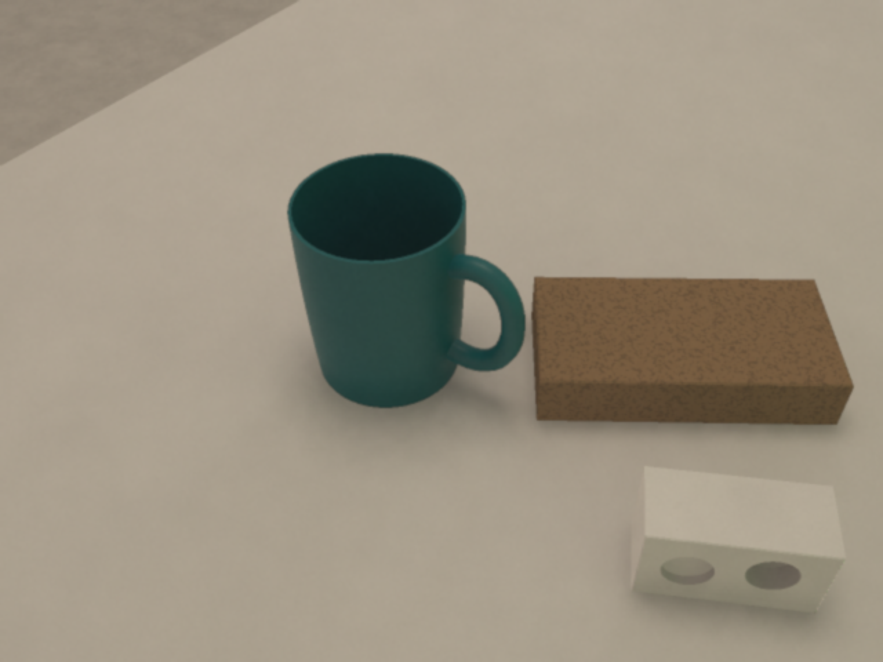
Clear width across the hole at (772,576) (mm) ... 18 mm
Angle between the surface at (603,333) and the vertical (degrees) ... 90°
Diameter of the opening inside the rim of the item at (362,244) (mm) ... 67 mm
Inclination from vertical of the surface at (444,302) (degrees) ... 2°
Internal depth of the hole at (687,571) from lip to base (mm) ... 4 mm
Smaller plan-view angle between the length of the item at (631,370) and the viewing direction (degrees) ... 87°
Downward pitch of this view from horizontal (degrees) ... 45°
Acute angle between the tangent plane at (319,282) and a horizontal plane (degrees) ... 89°
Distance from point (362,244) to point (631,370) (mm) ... 132 mm
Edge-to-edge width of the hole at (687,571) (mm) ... 18 mm
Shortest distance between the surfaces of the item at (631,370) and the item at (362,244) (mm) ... 11 mm
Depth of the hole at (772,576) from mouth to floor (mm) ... 9 mm
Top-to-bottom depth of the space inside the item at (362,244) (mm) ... 80 mm
